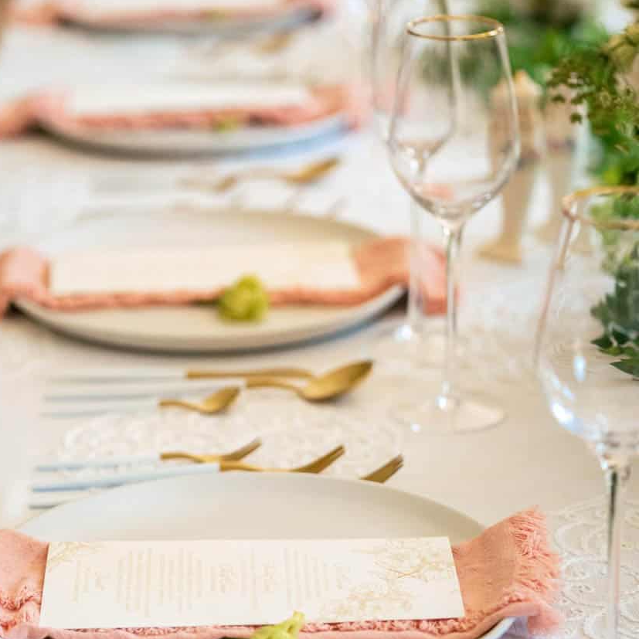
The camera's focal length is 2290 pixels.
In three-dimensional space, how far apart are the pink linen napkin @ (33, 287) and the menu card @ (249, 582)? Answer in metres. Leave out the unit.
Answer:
0.46
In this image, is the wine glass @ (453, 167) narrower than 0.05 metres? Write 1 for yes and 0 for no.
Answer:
0
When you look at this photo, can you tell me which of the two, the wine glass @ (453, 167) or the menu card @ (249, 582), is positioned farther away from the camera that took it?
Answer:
wine glass
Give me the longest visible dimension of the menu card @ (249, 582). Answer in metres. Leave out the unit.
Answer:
0.21
